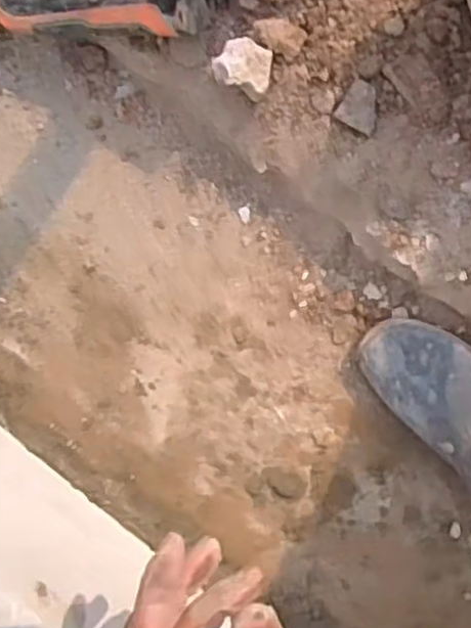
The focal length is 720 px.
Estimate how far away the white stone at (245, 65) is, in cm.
63.4
